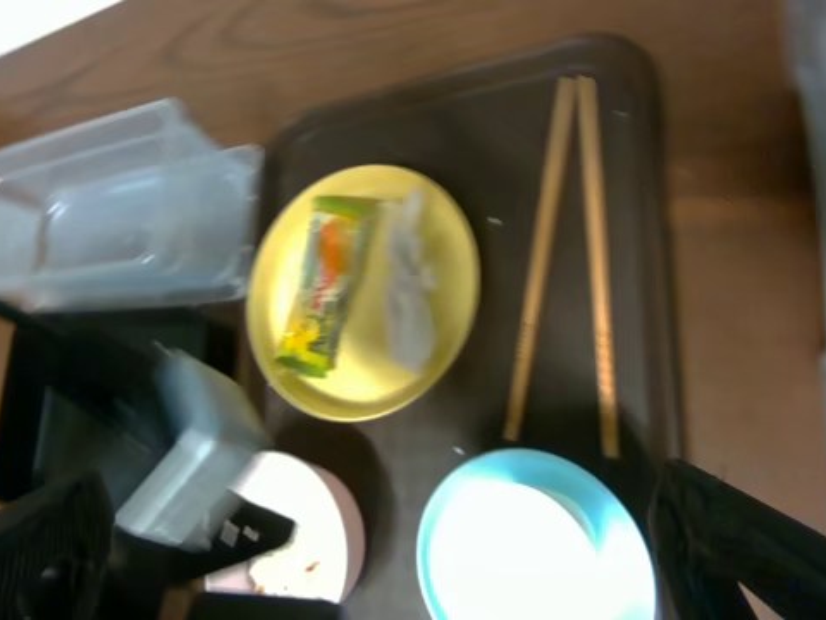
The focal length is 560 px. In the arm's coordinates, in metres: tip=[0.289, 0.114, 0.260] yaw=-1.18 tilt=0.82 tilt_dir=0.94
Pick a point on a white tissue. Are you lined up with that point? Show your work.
White tissue: pixel (412, 329)
Where the gripper would land, going straight down: (583, 470)
Offset right in the picture ≈ -0.103 m
Offset up in the picture ≈ 0.086 m
Picture right, in the arm's axes = (cos(yaw), sin(yaw)) = (cos(-1.18), sin(-1.18)) = (0.381, -0.925)
Picture up, in the arm's axes = (-sin(yaw), cos(yaw)) = (0.925, 0.381)
Move = offset right × picture right + offset up × picture up = -0.103 × (0.381, -0.925) + 0.086 × (0.925, 0.381) = (0.040, 0.128) m
Goal = tip + move = (0.289, 0.114) + (0.040, 0.128) = (0.329, 0.242) m
Length of the move = √(0.040² + 0.128²) = 0.134 m
Lined up (within 0.02 m)? 0.134 ≥ 0.02, so no
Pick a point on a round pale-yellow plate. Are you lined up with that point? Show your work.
Round pale-yellow plate: pixel (369, 386)
Where the gripper would land, going straight down: (583, 470)
Offset right in the picture ≈ -0.146 m
Offset up in the picture ≈ 0.053 m
Picture right, in the arm's axes = (cos(yaw), sin(yaw)) = (cos(-1.18), sin(-1.18)) = (0.381, -0.925)
Picture up, in the arm's axes = (-sin(yaw), cos(yaw)) = (0.925, 0.381)
Move = offset right × picture right + offset up × picture up = -0.146 × (0.381, -0.925) + 0.053 × (0.925, 0.381) = (-0.007, 0.155) m
Goal = tip + move = (0.289, 0.114) + (-0.007, 0.155) = (0.282, 0.269) m
Length of the move = √((-0.007)² + 0.155²) = 0.155 m
Lined up (within 0.02 m)? 0.155 ≥ 0.02, so no
